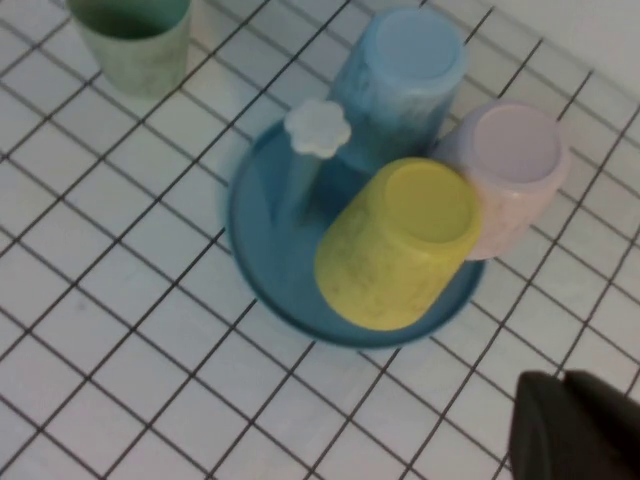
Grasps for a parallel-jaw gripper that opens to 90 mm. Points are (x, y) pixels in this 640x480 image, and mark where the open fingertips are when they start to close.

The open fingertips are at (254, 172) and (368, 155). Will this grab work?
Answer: Yes

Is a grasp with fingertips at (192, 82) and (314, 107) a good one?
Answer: No

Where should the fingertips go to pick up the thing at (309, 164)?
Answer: [[261, 136], [358, 166]]

